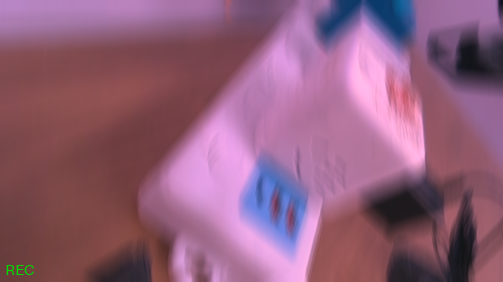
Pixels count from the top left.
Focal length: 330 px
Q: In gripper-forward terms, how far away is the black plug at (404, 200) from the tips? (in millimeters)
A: 77
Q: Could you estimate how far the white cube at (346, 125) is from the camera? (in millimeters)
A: 129
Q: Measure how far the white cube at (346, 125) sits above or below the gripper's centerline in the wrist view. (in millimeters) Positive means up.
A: +26
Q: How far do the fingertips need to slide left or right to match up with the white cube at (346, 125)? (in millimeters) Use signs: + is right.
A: +31
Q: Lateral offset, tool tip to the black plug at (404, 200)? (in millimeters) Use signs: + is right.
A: +74
